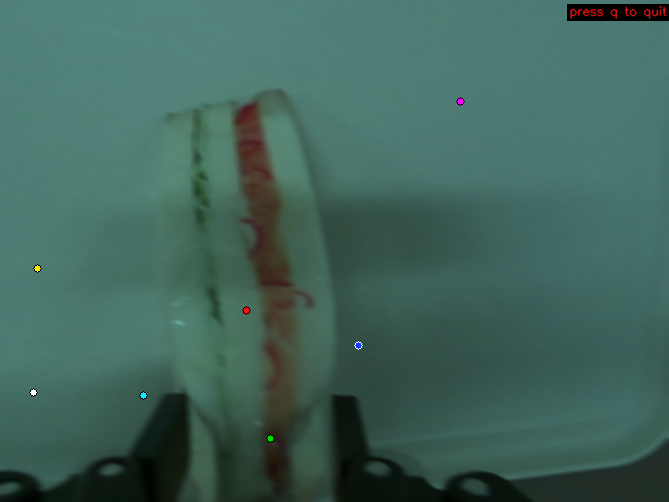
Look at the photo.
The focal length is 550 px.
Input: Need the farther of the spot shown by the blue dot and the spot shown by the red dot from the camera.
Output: The spot shown by the blue dot.
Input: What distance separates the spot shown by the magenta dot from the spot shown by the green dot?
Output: Approximately 5.8 in.
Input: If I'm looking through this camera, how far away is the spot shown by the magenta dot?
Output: Approximately 8.7 in.
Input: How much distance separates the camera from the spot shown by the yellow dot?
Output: Approximately 8.3 in.
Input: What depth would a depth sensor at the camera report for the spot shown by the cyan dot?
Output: Approximately 9.1 in.
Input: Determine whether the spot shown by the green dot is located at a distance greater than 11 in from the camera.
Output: Nope.
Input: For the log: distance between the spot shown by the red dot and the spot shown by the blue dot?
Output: Approximately 4.0 in.
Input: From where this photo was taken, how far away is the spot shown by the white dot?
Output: Approximately 8.8 in.
